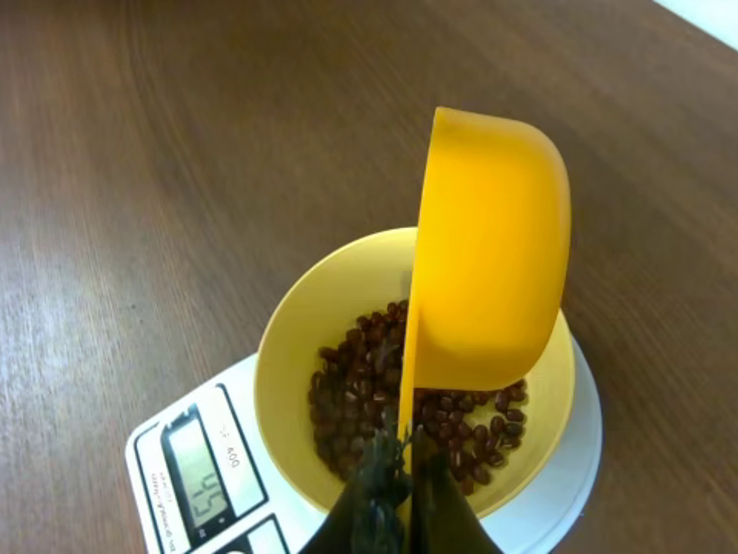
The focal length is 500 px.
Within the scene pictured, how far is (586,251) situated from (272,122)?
0.863 ft

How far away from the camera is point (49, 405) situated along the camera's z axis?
30.9 centimetres

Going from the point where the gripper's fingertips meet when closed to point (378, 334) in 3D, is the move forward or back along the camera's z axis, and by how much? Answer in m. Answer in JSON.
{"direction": "forward", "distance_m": 0.140}

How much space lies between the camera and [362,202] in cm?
34.6

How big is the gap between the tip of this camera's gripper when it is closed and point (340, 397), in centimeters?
12.7

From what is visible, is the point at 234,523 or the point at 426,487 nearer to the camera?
the point at 426,487

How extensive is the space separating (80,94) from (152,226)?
0.674 ft

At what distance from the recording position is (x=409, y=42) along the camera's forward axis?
1.425 feet

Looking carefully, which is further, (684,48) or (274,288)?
(684,48)

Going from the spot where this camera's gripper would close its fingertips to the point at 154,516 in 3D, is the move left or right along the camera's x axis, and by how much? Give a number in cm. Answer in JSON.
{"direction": "left", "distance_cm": 10.9}

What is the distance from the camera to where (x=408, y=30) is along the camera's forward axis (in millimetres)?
444

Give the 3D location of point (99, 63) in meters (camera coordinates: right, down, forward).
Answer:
(-0.261, -0.208, 0.504)

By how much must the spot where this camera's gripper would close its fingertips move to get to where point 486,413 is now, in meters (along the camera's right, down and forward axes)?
(0.044, 0.024, 0.118)

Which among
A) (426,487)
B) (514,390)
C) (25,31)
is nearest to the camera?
(426,487)

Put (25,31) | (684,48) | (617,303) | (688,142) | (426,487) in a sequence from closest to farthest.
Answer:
(426,487), (617,303), (688,142), (684,48), (25,31)

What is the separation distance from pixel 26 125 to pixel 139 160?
143 mm

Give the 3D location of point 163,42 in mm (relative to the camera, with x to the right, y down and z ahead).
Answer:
(-201, -231, 504)

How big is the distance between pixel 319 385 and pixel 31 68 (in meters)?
0.506

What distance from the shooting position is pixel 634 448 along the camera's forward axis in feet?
0.755

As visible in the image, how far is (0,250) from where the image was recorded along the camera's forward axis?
389 millimetres

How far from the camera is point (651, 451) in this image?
0.228 m

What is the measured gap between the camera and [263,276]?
328 mm

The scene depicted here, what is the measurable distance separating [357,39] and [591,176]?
0.252 metres

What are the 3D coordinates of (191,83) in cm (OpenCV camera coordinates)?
(-15.8, -17.3, 45.9)

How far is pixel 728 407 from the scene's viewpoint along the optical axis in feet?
0.759

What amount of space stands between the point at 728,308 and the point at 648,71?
0.205 meters

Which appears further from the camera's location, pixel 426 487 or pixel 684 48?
pixel 684 48
